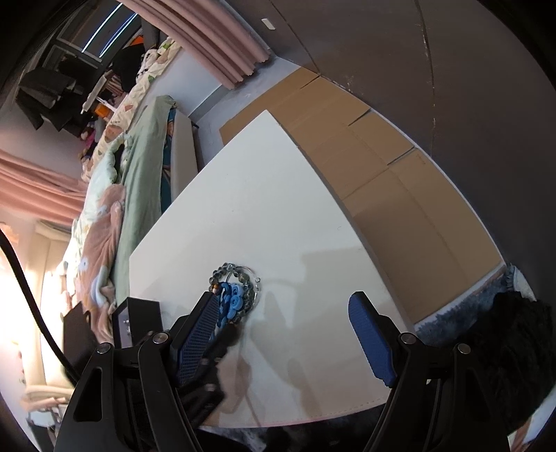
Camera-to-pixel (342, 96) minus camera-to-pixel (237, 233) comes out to 52.4 cm.
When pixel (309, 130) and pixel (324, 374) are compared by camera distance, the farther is pixel (309, 130).
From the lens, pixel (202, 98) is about 133.9 cm away.
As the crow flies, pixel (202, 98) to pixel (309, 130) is 111.6 cm.
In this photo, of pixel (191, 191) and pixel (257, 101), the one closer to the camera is pixel (191, 191).
